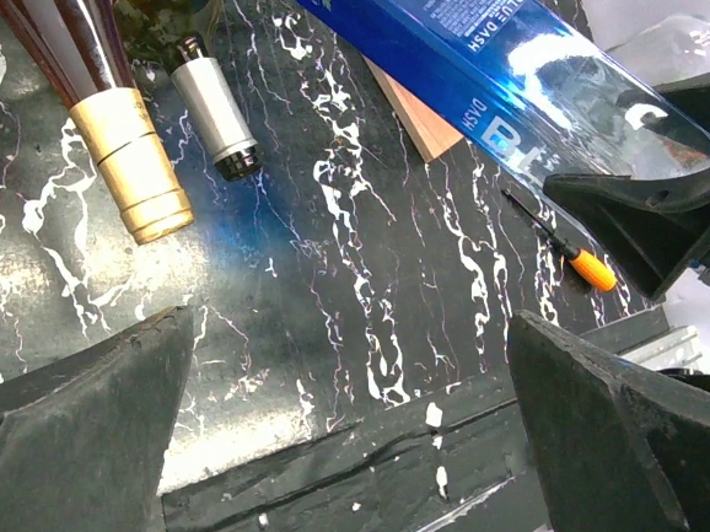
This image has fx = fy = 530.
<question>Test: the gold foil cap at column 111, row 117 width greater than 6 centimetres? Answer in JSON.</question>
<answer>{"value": false}</answer>
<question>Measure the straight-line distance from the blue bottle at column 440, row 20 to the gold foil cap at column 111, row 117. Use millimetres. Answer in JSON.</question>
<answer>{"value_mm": 162}</answer>
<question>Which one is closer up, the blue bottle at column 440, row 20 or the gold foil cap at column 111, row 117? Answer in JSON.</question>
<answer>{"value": "gold foil cap"}</answer>
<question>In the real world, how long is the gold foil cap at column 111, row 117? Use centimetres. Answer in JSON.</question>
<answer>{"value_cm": 6.3}</answer>
